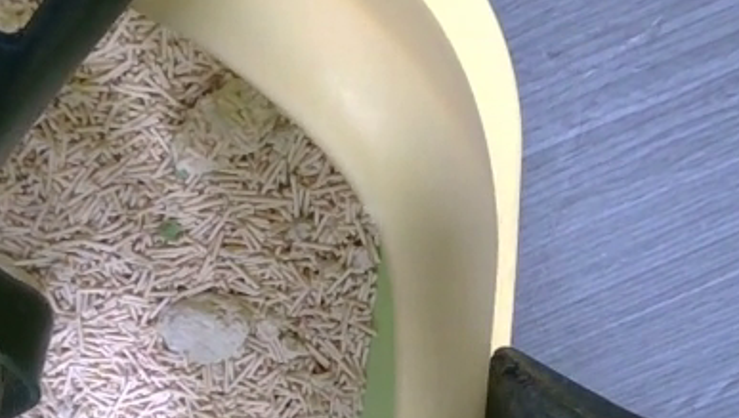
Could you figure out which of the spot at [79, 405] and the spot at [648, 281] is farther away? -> The spot at [648, 281] is further.
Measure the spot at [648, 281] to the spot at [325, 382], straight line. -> About 11.4 centimeters, straight-line.
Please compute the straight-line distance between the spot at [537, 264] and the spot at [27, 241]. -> Just about 15.9 centimeters.
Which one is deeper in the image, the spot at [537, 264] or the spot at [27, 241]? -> The spot at [537, 264] is the more distant one.
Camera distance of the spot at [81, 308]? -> Close to 22.5 centimeters.
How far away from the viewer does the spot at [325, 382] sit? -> Approximately 24.2 centimeters.
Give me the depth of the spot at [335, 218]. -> The camera is 22.6 centimeters from the spot at [335, 218].
